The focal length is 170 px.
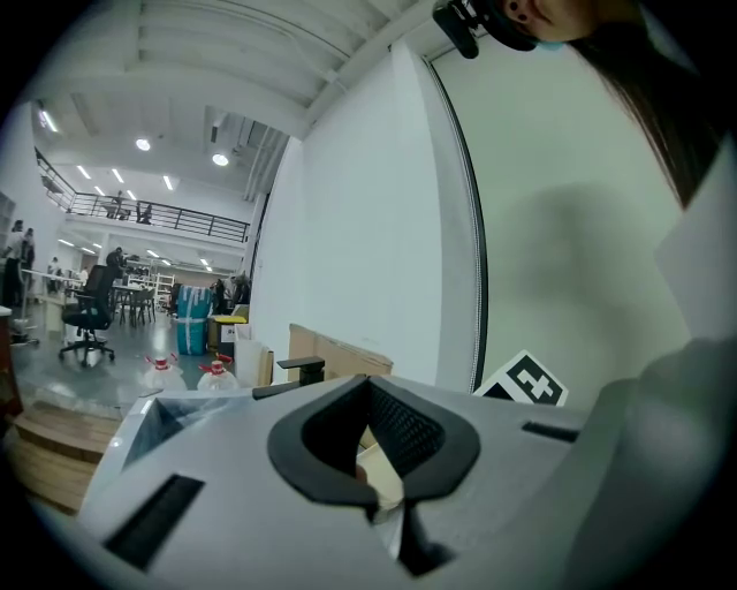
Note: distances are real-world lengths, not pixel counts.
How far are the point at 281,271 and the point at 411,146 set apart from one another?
0.999 metres

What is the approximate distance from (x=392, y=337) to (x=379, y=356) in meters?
0.051

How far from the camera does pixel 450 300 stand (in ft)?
0.955

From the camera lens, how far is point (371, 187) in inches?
17.77

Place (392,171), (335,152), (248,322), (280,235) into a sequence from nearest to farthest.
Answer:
(392,171)
(335,152)
(280,235)
(248,322)

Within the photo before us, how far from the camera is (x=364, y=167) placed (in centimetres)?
49.8

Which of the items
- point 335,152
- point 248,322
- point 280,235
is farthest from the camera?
point 248,322

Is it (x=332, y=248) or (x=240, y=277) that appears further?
(x=240, y=277)

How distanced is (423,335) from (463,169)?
1.770 ft

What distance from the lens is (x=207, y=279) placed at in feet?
14.823

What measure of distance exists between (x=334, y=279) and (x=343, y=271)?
0.176 ft

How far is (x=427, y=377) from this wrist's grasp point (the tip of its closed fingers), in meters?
0.198

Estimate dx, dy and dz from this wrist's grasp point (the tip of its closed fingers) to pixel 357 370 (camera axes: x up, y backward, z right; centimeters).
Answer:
(-12.3, -25.9, -2.9)

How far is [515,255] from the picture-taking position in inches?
13.91

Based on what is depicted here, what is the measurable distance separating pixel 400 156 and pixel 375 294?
0.355 m

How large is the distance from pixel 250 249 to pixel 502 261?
6.304 metres

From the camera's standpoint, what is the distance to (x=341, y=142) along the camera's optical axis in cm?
69.7

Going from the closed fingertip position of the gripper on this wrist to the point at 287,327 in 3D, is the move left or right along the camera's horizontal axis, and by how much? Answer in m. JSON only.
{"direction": "left", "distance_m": 0.420}

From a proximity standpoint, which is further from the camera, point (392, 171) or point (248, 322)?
point (248, 322)

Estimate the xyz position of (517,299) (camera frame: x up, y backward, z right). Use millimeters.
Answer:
(-17, -342, 365)

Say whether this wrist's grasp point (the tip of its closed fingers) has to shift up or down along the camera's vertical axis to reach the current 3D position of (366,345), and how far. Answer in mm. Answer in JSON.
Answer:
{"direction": "down", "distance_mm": 69}

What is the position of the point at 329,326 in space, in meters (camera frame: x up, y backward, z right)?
(-0.108, -0.526, -0.115)

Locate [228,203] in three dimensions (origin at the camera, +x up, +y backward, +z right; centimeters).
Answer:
(320.4, -488.4, -499.3)

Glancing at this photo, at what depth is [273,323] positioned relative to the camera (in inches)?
42.01

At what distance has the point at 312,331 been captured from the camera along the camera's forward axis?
23.80 inches

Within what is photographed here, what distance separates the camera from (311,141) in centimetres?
114.7

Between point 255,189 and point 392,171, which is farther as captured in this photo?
point 255,189
